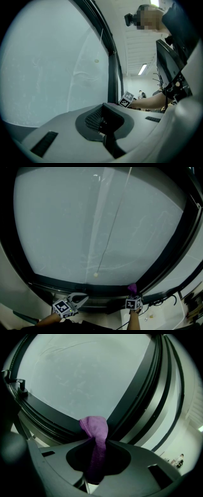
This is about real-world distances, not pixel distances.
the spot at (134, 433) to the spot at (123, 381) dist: 13 cm
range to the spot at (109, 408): 14 cm
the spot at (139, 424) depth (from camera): 7 cm
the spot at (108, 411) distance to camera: 15 cm
